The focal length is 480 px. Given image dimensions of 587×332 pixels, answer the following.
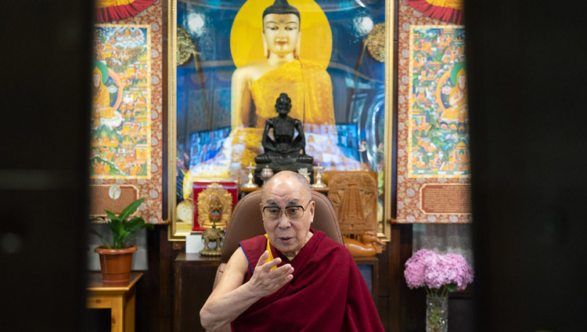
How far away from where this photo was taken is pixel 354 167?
4.35m

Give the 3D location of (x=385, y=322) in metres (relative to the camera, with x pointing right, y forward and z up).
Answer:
(0.83, 4.37, -1.41)

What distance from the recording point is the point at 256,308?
2277 mm

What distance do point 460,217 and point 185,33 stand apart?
117 inches

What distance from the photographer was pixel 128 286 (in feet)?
12.2

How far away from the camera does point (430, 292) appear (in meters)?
4.17

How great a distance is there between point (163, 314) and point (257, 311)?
2.35 m

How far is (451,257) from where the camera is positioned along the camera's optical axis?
3963mm

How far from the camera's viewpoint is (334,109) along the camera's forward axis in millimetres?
4375

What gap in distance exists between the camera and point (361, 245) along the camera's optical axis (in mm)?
3879

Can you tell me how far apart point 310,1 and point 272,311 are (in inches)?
119

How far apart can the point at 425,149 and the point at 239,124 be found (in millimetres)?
1694

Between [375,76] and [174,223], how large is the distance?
2.22m

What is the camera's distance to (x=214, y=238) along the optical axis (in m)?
3.76

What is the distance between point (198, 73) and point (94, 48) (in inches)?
166

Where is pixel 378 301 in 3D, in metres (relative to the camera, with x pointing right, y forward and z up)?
(0.77, 4.38, -1.23)

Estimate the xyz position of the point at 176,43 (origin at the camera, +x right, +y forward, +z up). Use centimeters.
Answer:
(-103, 425, 108)

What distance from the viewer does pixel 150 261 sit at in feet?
13.9
